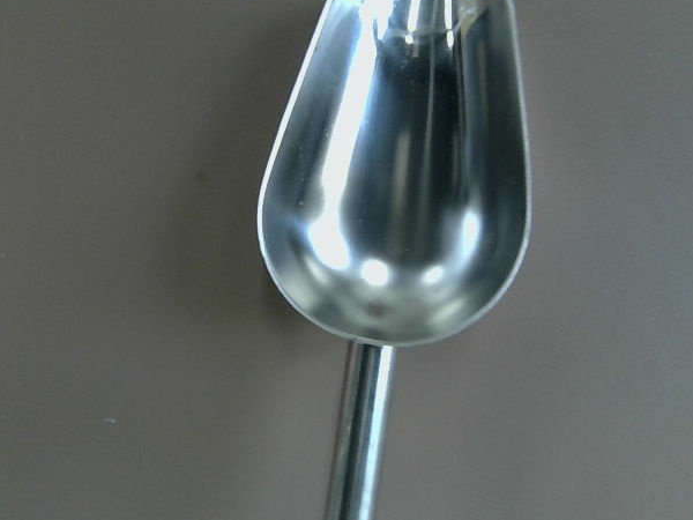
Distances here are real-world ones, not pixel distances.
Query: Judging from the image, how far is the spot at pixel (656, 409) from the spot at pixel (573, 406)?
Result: 3cm
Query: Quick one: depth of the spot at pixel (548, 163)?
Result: 21cm
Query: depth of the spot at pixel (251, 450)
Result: 24cm
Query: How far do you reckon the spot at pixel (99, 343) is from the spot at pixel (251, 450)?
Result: 9cm
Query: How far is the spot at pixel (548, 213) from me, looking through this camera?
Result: 21cm
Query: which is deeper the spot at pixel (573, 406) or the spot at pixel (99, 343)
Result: the spot at pixel (99, 343)
